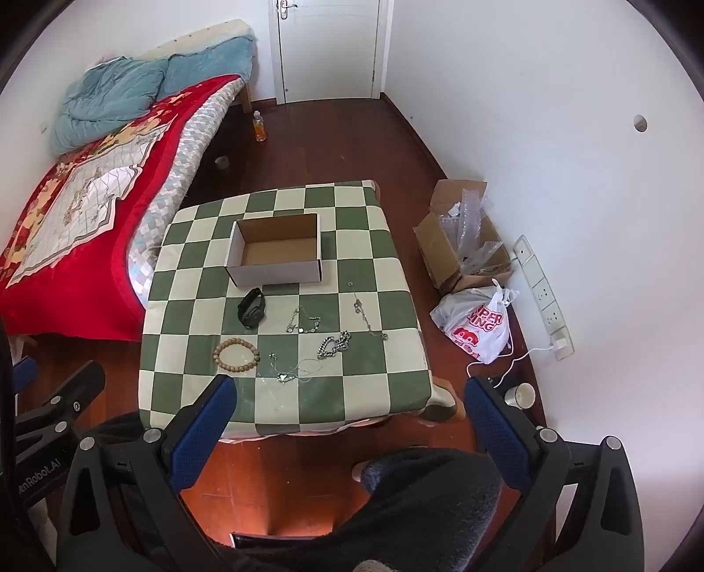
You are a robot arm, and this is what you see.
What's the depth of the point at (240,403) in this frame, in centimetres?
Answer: 39.6cm
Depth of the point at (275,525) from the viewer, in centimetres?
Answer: 59.5cm
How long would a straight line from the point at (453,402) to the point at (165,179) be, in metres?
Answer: 0.996m
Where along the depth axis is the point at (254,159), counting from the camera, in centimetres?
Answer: 140.2cm
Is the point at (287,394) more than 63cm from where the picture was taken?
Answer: No
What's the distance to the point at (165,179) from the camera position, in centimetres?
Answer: 66.2cm
